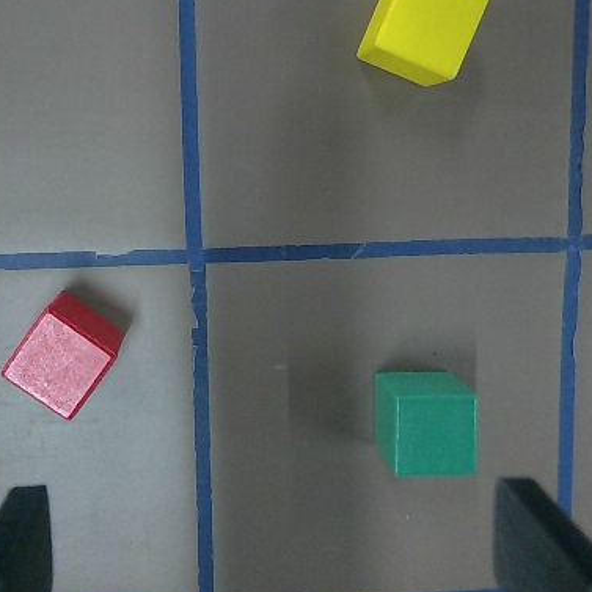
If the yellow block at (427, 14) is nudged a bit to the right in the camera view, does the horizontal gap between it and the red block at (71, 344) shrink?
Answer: no
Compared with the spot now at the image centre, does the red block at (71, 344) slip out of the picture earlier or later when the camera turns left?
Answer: later
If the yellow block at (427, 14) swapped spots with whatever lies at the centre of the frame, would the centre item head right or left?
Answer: right
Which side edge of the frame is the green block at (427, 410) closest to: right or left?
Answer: right
